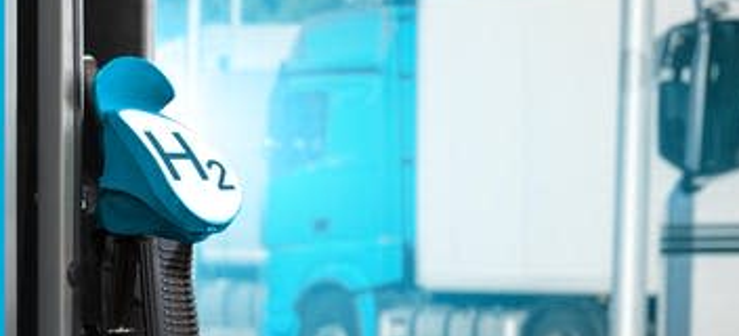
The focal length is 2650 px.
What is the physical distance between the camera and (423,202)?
2847 cm

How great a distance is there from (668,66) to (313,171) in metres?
13.9

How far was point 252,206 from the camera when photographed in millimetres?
34943

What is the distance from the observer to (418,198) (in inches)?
1121

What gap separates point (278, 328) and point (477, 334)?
3.14 meters

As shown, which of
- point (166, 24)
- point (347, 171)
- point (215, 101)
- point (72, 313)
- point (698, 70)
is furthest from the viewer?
point (166, 24)

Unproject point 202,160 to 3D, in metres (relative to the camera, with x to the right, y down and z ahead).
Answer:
(-0.16, -0.01, 2.55)

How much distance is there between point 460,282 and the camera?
28395mm

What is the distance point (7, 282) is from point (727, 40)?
40.8 feet

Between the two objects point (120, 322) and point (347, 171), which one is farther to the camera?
point (347, 171)

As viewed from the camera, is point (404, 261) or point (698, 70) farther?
point (404, 261)

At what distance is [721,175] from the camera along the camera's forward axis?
586 inches

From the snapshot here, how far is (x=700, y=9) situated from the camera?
50.1 feet

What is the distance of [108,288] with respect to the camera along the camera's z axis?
266 centimetres

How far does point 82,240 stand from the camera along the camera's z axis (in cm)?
264

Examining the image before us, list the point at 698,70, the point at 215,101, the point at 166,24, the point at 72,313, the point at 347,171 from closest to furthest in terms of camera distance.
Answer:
1. the point at 72,313
2. the point at 698,70
3. the point at 347,171
4. the point at 215,101
5. the point at 166,24

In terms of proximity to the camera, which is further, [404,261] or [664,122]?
[404,261]

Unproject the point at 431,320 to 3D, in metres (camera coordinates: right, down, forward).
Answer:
(0.66, 1.63, 28.42)

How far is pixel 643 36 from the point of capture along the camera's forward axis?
1295cm

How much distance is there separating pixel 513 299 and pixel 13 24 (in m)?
25.8

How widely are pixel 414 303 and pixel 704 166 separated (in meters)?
13.9

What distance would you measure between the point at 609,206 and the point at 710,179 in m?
13.0

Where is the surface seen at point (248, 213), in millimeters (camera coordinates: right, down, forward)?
(-1668, 626, 36860)
